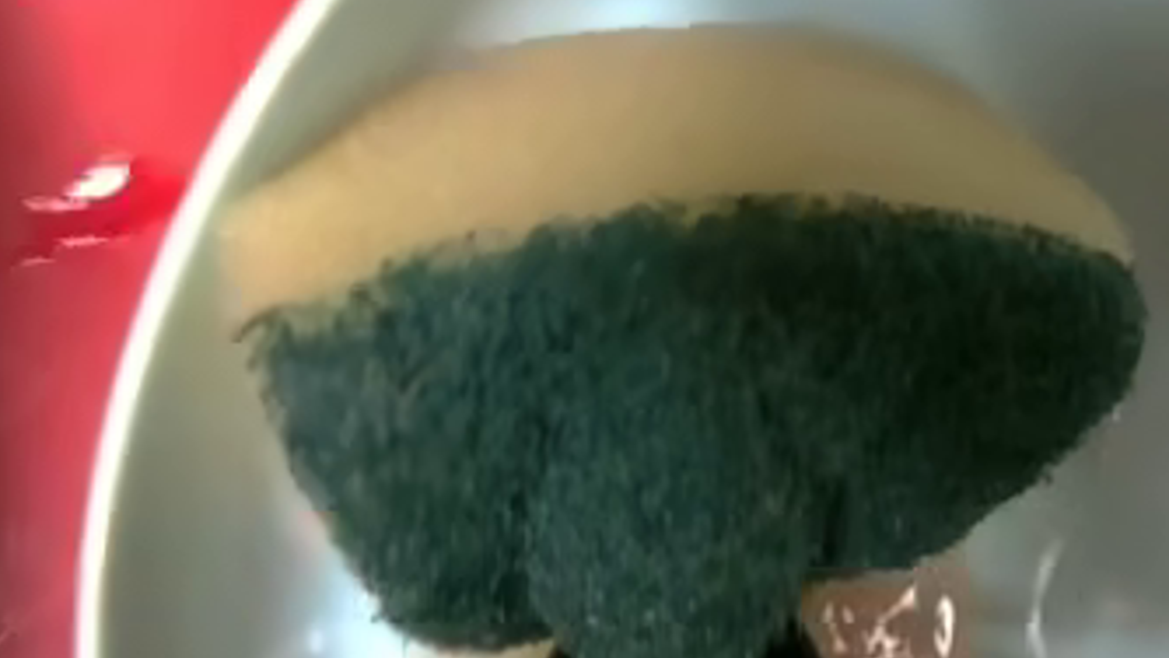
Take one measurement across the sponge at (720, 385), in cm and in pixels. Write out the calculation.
Actual size ~ 4.7 cm
Edges: (446, 70), (881, 569)
Size in pixels = sqrt((881 - 446)**2 + (569 - 70)**2) = 662 px
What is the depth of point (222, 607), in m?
0.095
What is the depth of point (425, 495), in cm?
7.0
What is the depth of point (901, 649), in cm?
10.4
